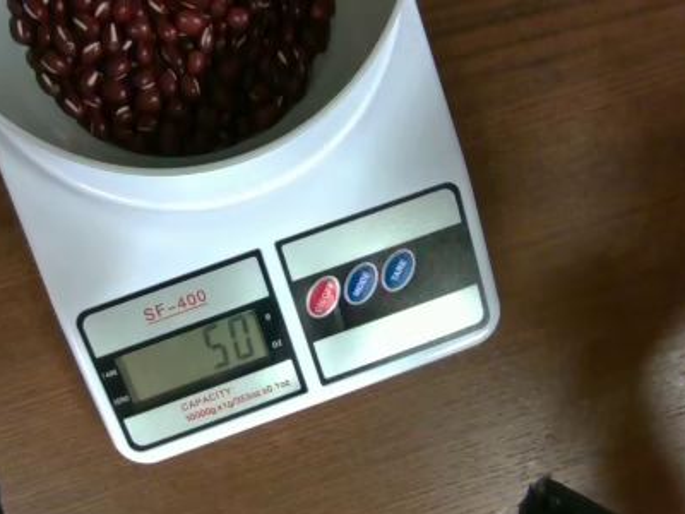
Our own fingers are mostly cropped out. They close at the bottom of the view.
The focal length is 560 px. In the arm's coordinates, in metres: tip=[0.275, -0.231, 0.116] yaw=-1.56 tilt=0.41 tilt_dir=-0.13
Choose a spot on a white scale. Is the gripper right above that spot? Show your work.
White scale: at (244, 309)
Spot straight below the gripper: (248, 387)
Error right in the picture ≈ -0.002 m
Error up in the picture ≈ 0.029 m
Picture right, in the arm's axes = (cos(yaw), sin(yaw)) = (cos(-1.56), sin(-1.56)) = (0.011, -1.000)
Picture up, in the arm's axes = (-sin(yaw), cos(yaw)) = (1.000, 0.011)
Move = error right × picture right + error up × picture up = -0.002 × (0.011, -1.000) + 0.029 × (1.000, 0.011) = (0.029, 0.002) m
Goal = tip + move = (0.275, -0.231) + (0.029, 0.002) = (0.304, -0.229) m
Distance to move = √(0.029² + 0.002²) = 0.029 m
Lined up (within 0.02 m)? 0.029 ≥ 0.02, so no
